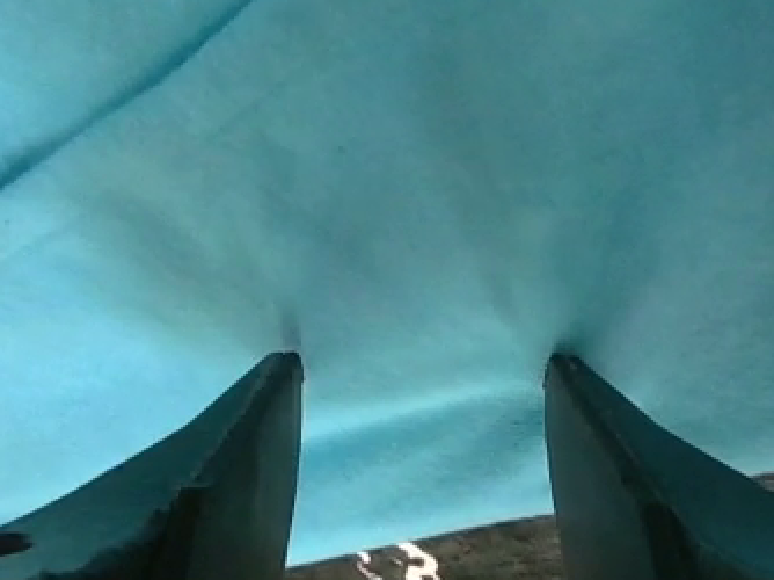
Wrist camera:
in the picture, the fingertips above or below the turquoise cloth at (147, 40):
below
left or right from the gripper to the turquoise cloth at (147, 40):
left
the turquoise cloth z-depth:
0.116 m
